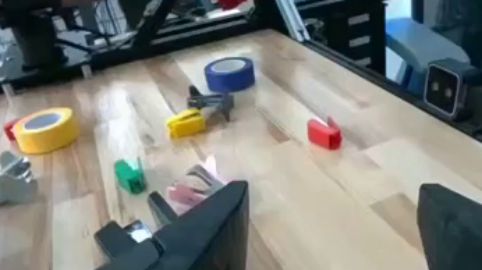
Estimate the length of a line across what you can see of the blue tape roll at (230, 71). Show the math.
Physical size ≈ 6.0 cm
Edge pixels: (207, 78), (254, 71)
Size in pixels = √((254 - 207)² + (78 - 71)²) = 48 px
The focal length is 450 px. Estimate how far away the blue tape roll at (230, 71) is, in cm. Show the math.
Distance from the camera = focal length × physical size / size in pixels = 450 × 6.0 / 48 = 56.2 cm
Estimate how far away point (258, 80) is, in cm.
59.3
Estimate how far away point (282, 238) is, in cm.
32.8
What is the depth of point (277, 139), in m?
0.453
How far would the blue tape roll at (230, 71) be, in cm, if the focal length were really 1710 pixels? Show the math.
Distance from the camera = focal length × physical size / size in pixels = 1710 × 6.0 / 48 = 213.8 cm
